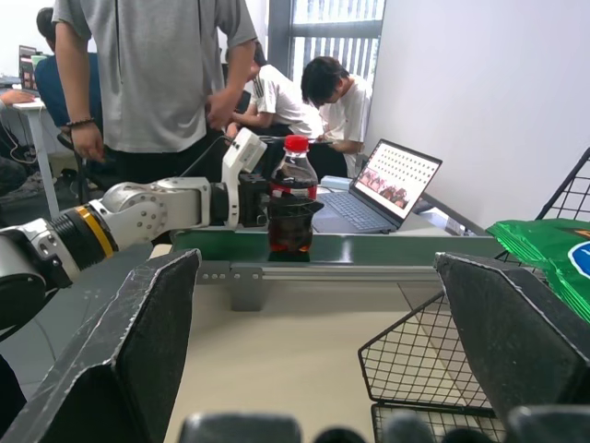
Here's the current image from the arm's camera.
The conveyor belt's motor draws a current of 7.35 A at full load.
Which of pixel (432, 414) or pixel (525, 387) is the shorter distance from the camera? Format: JSON -> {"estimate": "pixel (525, 387)"}
Along the viewing direction, how far away is pixel (391, 149)? (in centimetres) Format: JSON -> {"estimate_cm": 115.8}
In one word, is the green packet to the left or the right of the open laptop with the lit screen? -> Right
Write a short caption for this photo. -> A robot arm grips a bottle of dark drink over a green conveyor belt in an office where people are working.
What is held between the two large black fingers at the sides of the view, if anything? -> The two black fingers are open and hold nothing between them.
I need to know which is nearer the camera, the laptop at (391, 185) or the cola bottle at (292, 197). Format: JSON -> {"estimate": "cola bottle"}
Please report the distance between the lens and pixel (81, 117). (in centimetres) Format: JSON -> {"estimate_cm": 100.8}
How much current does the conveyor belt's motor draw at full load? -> 7.35 A
